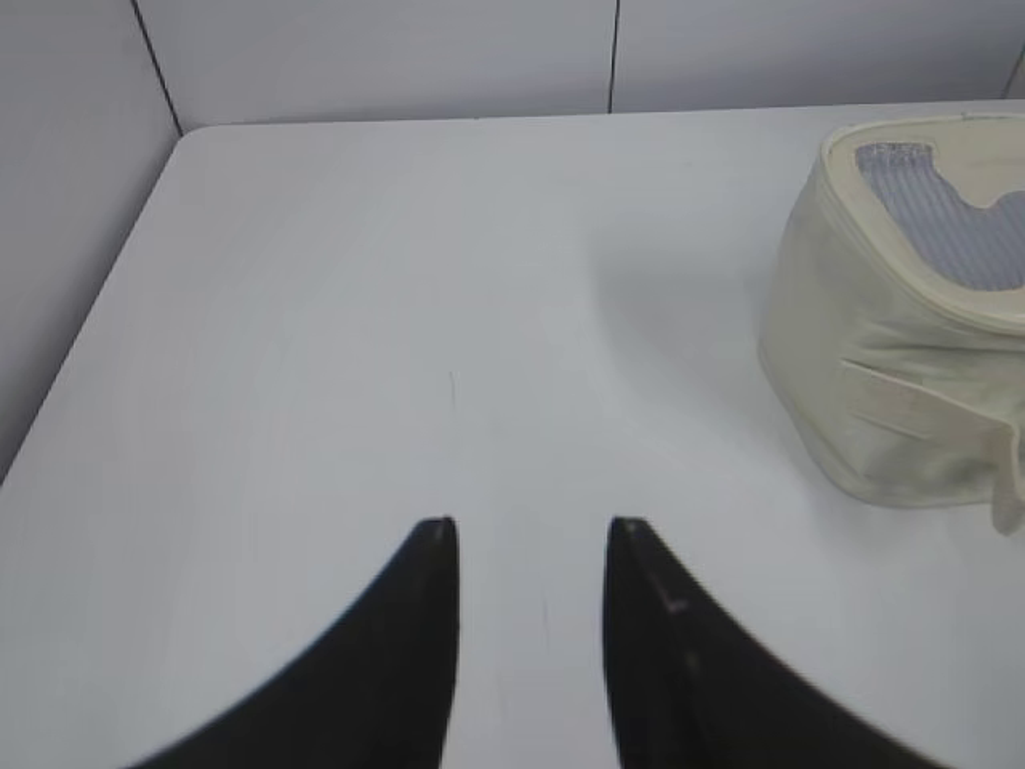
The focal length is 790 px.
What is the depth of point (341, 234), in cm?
58.4
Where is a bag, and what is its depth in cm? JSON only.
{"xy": [889, 385], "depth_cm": 35.6}
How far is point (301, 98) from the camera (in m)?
0.694
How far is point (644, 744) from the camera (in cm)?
9.0
